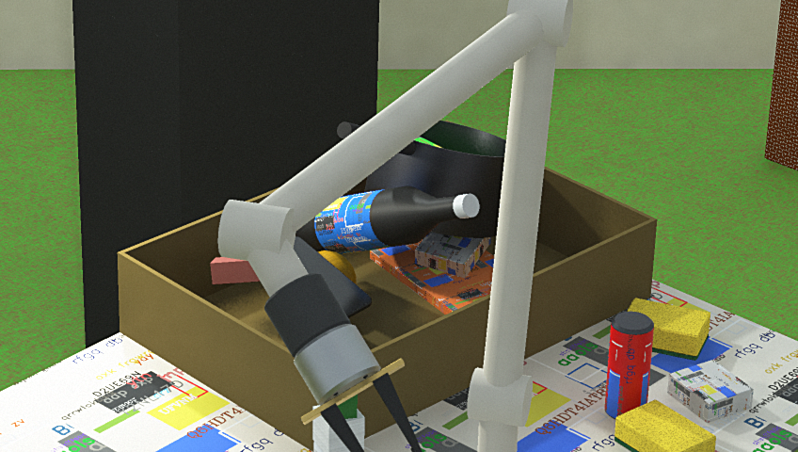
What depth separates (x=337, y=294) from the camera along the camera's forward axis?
3.283 meters

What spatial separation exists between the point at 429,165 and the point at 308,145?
136.6 cm

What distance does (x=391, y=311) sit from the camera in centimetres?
338.6

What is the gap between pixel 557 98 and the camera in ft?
19.710

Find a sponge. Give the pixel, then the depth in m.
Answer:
(675, 328), 3.298 m

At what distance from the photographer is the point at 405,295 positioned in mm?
3425

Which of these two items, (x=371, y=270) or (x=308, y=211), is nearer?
(x=308, y=211)

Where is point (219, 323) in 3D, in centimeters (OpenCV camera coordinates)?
(-22.3, 12.1, 314.7)

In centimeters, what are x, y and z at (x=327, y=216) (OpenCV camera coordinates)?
(-9.4, -1.3, 335.1)

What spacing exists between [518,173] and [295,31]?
1.783 meters

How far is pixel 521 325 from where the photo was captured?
9.497ft

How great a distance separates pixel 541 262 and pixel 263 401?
557 millimetres

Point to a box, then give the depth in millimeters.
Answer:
(450, 252), 3447 millimeters

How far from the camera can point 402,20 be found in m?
6.070

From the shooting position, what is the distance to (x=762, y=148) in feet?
19.029

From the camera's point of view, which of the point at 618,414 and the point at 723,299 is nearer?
the point at 618,414

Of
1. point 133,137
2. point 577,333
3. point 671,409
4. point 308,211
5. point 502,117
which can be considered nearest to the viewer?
point 308,211

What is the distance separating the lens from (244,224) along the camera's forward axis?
2.536 meters

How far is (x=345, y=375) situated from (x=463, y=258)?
970 mm
